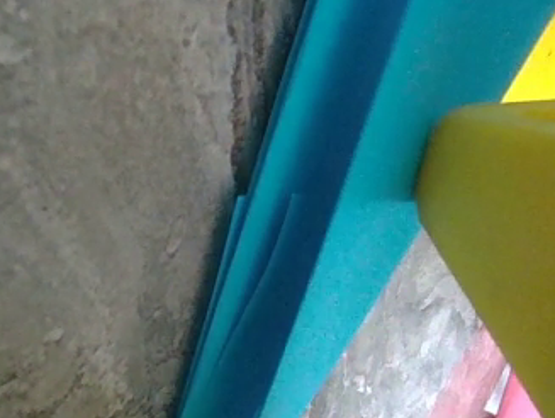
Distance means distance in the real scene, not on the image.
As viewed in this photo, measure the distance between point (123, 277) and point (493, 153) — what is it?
0.149 ft

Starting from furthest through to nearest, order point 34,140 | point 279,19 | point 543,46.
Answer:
1. point 543,46
2. point 279,19
3. point 34,140

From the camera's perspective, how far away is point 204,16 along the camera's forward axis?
0.065 meters

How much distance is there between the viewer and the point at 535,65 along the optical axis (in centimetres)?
14.5

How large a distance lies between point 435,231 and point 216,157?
3.4 centimetres

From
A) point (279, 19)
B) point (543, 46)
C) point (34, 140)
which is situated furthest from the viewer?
point (543, 46)

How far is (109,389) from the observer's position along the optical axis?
0.224ft

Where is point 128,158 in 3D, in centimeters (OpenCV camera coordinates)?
(-1.4, -0.5, 6.1)

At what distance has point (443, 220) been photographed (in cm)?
8.9

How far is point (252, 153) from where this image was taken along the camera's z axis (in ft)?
0.261

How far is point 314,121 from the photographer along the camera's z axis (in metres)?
0.081

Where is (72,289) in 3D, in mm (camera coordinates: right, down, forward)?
(-19, 7, 59)

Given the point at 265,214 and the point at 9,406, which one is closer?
the point at 9,406

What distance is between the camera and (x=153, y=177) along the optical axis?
0.065 meters

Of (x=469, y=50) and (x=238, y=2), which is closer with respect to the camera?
(x=238, y=2)

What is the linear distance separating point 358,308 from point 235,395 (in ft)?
0.087

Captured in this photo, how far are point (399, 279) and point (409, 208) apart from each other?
0.051m

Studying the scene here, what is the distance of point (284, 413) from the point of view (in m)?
0.102

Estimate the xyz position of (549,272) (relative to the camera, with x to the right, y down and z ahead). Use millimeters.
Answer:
(29, 7, 74)

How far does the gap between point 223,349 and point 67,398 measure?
25 mm

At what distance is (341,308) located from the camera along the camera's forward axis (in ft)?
0.326

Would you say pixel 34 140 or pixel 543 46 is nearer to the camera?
pixel 34 140
